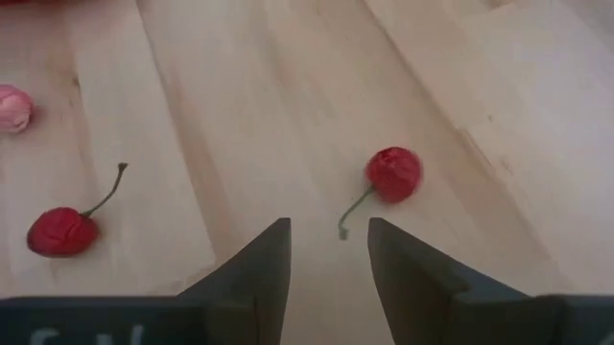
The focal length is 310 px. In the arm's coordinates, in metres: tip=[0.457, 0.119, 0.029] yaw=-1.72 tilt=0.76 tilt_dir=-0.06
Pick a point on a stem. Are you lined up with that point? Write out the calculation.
Stem: at (358, 203)
Going straight down, the gripper lands at: (334, 246)
Offset right in the picture ≈ 0.012 m
Offset up in the picture ≈ 0.020 m
Picture right, in the arm's axes = (cos(yaw), sin(yaw)) = (cos(-1.72), sin(-1.72)) = (-0.149, -0.989)
Picture up, in the arm's axes = (-sin(yaw), cos(yaw)) = (0.989, -0.149)
Move = offset right × picture right + offset up × picture up = 0.012 × (-0.149, -0.989) + 0.020 × (0.989, -0.149) = (0.018, -0.015) m
Target = tip + move = (0.457, 0.119) + (0.018, -0.015) = (0.475, 0.104) m
Distance to move = √(0.018² + (-0.015)²) = 0.023 m
Lined up (within 0.02 m)? 0.023 ≥ 0.02, so no
